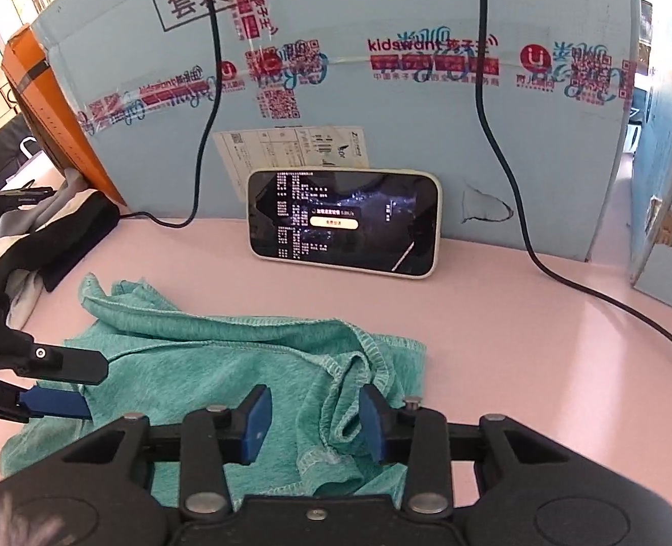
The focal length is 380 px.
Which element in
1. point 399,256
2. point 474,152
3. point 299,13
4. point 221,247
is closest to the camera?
point 299,13

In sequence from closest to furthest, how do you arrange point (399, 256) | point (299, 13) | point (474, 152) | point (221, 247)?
point (299, 13), point (474, 152), point (399, 256), point (221, 247)

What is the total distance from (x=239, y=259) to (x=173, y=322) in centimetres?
9.6

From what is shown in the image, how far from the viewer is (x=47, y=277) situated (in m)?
0.359

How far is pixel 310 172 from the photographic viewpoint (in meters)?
0.268

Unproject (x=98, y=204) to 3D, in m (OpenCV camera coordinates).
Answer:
(-0.296, -0.093, 0.403)

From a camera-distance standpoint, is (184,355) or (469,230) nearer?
(184,355)

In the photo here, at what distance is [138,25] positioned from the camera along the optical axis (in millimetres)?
216

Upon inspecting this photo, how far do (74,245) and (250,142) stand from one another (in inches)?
10.74

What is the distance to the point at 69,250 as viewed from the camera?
37.3 centimetres

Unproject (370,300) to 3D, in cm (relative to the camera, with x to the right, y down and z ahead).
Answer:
(2.3, 1.9, 25.6)

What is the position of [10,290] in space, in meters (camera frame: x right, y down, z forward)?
(-0.392, 0.012, 0.330)

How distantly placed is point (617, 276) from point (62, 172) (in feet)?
2.549

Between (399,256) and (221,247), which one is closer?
(399,256)

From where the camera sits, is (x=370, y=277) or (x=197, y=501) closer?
(x=197, y=501)

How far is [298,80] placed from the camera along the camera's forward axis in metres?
0.225

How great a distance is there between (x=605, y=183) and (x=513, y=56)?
0.319ft

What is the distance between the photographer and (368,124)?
0.233 meters

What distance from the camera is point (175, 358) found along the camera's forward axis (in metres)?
0.223

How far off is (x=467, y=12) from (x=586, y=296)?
7.71 inches

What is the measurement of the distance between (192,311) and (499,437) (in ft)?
0.849

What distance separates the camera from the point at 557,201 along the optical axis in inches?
8.44

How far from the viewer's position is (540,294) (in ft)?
0.758
